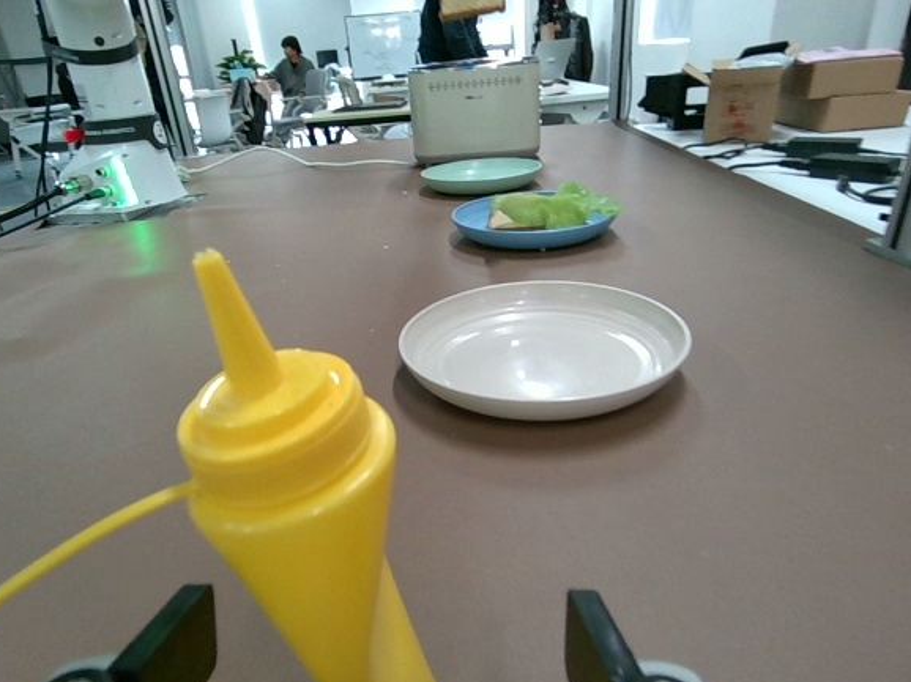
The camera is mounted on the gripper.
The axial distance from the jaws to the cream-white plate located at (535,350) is 0.29 metres.
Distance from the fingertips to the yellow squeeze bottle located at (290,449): 0.07 metres.
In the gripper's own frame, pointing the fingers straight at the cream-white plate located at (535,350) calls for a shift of 0.09 metres to the right and 0.05 metres up.
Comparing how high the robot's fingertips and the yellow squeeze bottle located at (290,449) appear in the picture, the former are lower.
